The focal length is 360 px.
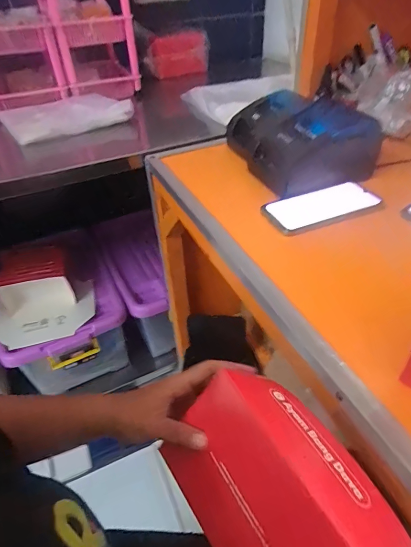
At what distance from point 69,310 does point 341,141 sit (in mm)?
823

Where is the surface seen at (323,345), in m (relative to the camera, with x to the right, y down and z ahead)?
(0.115, 0.070, 0.352)

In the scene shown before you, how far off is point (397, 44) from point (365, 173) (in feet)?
1.504

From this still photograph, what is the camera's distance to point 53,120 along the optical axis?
78.5 cm

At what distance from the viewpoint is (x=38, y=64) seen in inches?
39.02

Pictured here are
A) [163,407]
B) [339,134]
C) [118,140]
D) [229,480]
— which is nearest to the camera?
[229,480]

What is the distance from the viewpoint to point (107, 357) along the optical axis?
110.6cm

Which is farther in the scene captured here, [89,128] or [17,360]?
[17,360]

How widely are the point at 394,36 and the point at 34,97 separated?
874 millimetres

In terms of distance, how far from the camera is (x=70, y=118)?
0.797 metres

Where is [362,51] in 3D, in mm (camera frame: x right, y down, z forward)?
(344, -490, 794)

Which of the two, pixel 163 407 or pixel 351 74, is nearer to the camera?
pixel 163 407

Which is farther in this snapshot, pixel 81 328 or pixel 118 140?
pixel 81 328

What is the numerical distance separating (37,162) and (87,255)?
397mm

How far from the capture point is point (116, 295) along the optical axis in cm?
106.8

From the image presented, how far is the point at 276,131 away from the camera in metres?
0.601

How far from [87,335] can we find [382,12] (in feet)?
3.400

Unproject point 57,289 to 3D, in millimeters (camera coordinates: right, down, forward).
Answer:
(-413, 43, 1006)

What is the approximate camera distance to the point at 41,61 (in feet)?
3.196

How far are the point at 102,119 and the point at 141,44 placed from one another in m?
0.716

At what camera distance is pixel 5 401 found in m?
0.376

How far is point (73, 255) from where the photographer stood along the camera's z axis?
1.197 metres

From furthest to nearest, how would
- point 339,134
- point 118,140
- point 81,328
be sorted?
point 81,328 > point 118,140 > point 339,134
